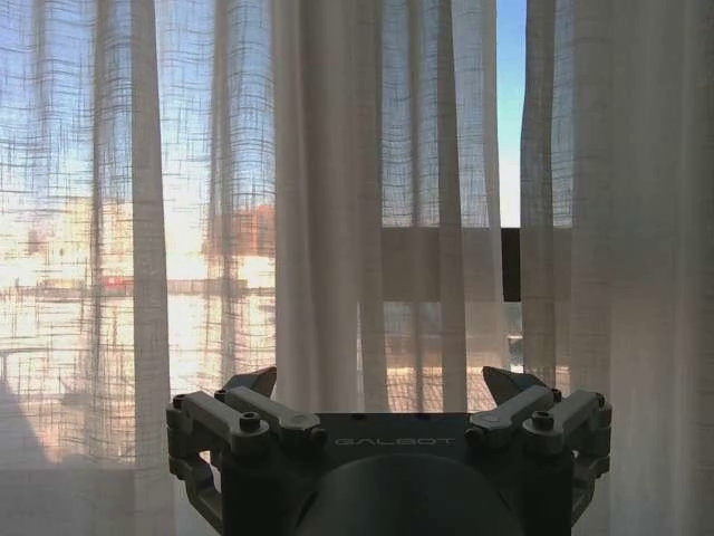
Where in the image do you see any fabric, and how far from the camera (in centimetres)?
x=322, y=201, 509 cm

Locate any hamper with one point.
I can't find the hamper in this picture.

